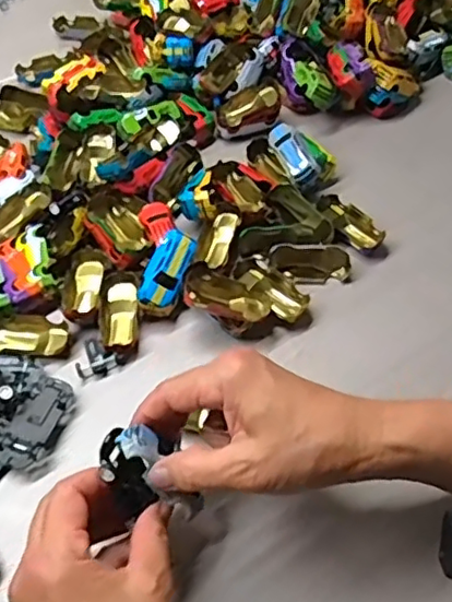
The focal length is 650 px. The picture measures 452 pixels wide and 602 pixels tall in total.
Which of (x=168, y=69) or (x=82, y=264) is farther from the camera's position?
(x=168, y=69)

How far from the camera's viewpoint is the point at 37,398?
0.467 meters

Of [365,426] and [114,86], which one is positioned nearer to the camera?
[365,426]

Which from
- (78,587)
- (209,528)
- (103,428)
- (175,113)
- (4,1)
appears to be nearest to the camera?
(78,587)

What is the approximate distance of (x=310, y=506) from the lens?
1.387 ft

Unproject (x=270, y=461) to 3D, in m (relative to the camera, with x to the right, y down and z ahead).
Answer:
(0.022, 0.080, 0.335)

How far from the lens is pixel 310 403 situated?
0.346 meters

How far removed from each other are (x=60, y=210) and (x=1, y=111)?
0.202 meters

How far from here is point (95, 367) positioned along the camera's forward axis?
485 millimetres

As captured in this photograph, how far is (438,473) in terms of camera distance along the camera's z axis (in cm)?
34.7

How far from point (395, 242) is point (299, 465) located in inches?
10.74

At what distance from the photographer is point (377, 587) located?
1.307 ft

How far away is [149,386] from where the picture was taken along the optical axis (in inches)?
19.07

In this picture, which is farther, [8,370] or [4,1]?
[4,1]

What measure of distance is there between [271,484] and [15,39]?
0.637m

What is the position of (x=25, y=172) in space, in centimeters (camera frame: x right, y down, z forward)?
(-18.1, -11.7, 58.1)

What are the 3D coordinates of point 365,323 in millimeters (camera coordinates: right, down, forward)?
(110, 17, 511)

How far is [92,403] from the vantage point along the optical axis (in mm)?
478

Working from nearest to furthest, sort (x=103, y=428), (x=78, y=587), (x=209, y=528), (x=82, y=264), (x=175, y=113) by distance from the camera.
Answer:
1. (x=78, y=587)
2. (x=209, y=528)
3. (x=103, y=428)
4. (x=82, y=264)
5. (x=175, y=113)

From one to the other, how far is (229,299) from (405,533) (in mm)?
198

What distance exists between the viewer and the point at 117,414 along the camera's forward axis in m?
0.475

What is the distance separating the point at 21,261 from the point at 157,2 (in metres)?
0.355

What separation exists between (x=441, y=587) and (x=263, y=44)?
514mm
